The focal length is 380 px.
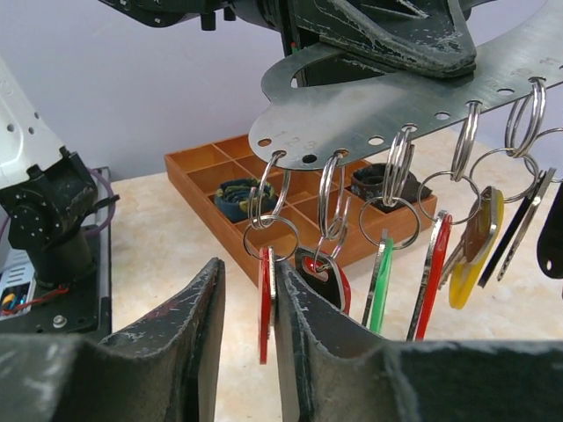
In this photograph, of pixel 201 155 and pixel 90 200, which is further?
pixel 201 155

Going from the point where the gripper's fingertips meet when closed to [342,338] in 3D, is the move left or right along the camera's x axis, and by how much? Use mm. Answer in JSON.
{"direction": "right", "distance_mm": 25}

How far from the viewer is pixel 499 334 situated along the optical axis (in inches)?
15.06

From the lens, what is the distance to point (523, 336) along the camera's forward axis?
0.380 metres

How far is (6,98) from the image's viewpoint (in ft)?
1.082

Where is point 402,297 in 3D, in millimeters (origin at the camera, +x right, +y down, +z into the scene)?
(132, 95, 425)

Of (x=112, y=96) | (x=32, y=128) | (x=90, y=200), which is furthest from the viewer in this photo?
(x=112, y=96)

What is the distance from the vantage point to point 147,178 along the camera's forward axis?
0.671 meters

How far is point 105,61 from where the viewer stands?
614 mm

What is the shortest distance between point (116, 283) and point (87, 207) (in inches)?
4.04

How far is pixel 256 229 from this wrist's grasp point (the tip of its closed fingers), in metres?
0.329

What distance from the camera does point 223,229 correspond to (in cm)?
48.0

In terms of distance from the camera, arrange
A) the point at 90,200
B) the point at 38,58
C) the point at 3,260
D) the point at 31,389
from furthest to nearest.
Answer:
the point at 38,58 > the point at 3,260 > the point at 90,200 > the point at 31,389

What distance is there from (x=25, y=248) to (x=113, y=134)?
35.3 centimetres

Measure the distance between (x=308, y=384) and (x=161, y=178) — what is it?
0.658 meters

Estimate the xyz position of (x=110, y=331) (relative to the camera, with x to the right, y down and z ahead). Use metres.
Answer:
(-0.180, 0.126, 0.387)

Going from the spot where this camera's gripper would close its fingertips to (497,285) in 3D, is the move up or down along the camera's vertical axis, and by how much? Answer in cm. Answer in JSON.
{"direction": "down", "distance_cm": 6.2}

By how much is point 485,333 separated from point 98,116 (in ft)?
2.152

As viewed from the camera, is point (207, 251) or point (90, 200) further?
point (207, 251)

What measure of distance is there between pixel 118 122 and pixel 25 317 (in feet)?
1.289

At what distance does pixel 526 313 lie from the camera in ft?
1.330

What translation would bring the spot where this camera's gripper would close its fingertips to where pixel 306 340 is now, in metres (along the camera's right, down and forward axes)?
(0.017, 0.004, -0.074)

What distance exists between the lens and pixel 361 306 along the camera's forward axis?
416mm

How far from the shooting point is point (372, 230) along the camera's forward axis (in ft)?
1.524

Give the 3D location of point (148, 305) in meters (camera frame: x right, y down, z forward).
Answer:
(-0.149, 0.106, 0.416)

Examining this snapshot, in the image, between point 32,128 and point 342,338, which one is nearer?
point 342,338

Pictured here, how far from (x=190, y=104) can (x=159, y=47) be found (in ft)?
0.356
